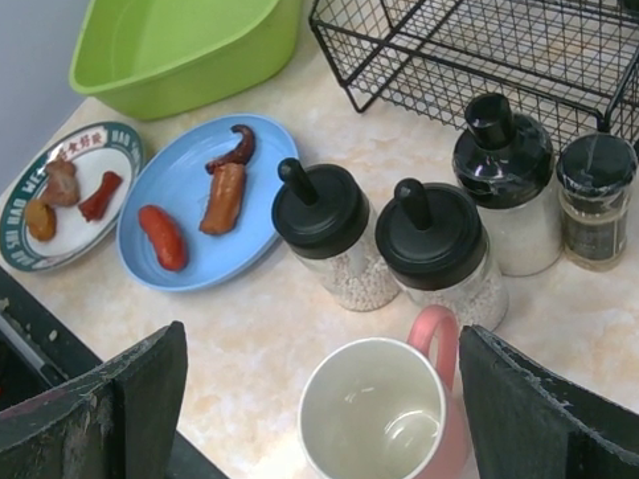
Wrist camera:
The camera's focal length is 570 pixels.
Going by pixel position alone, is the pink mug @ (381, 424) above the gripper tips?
no
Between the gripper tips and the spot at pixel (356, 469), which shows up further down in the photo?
the spot at pixel (356, 469)
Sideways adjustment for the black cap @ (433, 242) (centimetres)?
right: 5.8 centimetres
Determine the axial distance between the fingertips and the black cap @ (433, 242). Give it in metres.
about 0.134 metres
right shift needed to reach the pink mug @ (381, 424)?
yes
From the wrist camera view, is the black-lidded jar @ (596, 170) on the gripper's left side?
no
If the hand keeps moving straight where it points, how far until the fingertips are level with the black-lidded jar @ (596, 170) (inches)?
about 6.2 inches
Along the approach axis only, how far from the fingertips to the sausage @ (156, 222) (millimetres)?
about 296 millimetres
